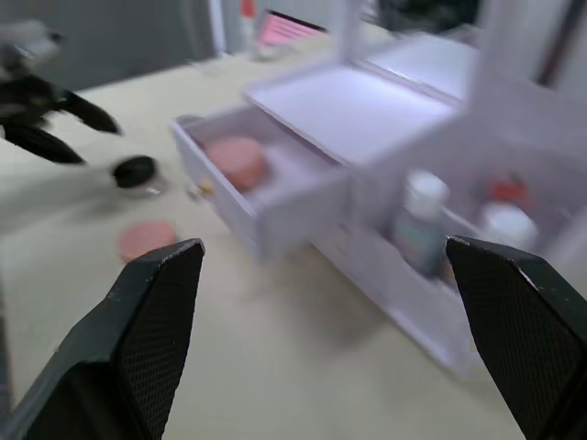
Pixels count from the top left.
Input: Give me the range from the camera to the point at (323, 258). [centimetres] Round it.
Output: Roughly 34 centimetres
Input: what is distance of the point at (317, 352) to the camera
[centimetres] Round it.
Output: Roughly 27 centimetres
Input: Which is nearer to us in this shot, the point at (490, 321) or the point at (469, 118)?
Output: The point at (490, 321)
Input: What depth does the camera see the point at (400, 347) at in centimetres? Round it.
Output: Roughly 27 centimetres
Input: what depth is the point at (509, 379) at
[centimetres] Round it.
Output: Roughly 7 centimetres
